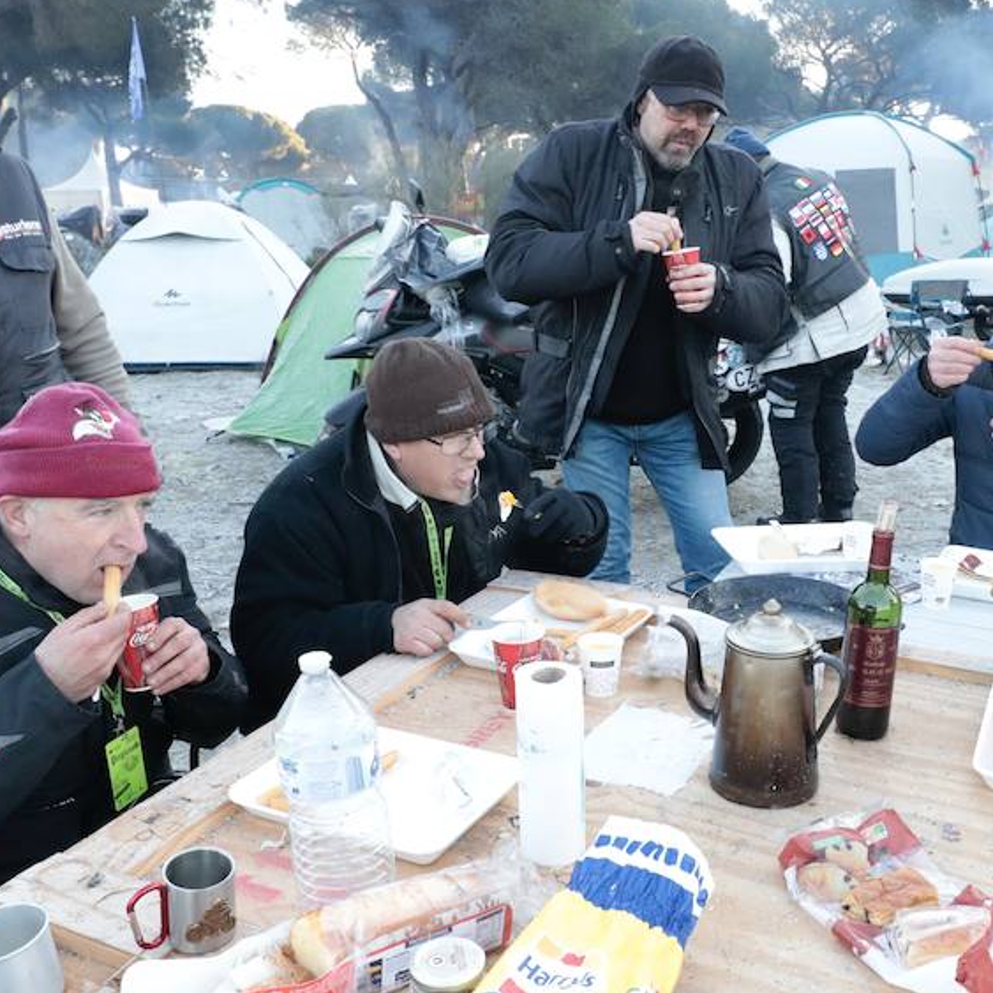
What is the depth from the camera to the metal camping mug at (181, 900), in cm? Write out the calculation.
Opposite edges: (126, 902), (236, 902)
Physical size across the line of sight ≈ 15.0 cm
Size in the image = 236 − 126 = 110 px
Focal length ≈ 1080 px
Depth = focal length × physical size ÷ size in the image = 1080 × 15.0 ÷ 110 = 147.3 cm
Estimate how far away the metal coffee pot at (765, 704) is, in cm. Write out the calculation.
Opposite edges: (769, 600), (769, 808)
Physical size across the line of sight ≈ 34.6 cm
Size in the image = 808 − 600 = 208 px
Depth = focal length × physical size ÷ size in the image = 1080 × 34.6 ÷ 208 = 179.7 cm
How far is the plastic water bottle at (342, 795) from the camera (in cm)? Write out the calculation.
Opposite edges: (312, 652), (350, 896)
Physical size across the line of sight ≈ 36.2 cm
Size in the image = √((350 − 312)² + (896 − 652)²) = 247 px
Depth = focal length × physical size ÷ size in the image = 1080 × 36.2 ÷ 247 = 158.3 cm
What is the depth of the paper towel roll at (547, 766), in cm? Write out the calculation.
Opposite edges: (551, 661), (551, 870)
Physical size across the line of sight ≈ 30.9 cm
Size in the image = 870 − 661 = 209 px
Depth = focal length × physical size ÷ size in the image = 1080 × 30.9 ÷ 209 = 159.7 cm
